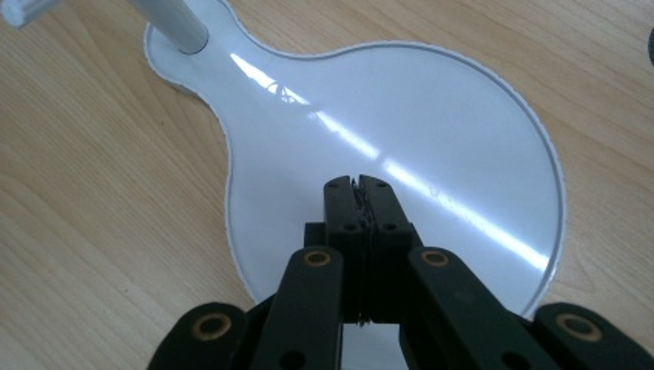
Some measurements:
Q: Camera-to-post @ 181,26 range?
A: 6.8 in
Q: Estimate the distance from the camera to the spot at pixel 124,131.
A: 8.1 in
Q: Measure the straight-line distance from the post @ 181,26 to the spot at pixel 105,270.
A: 5.8 in
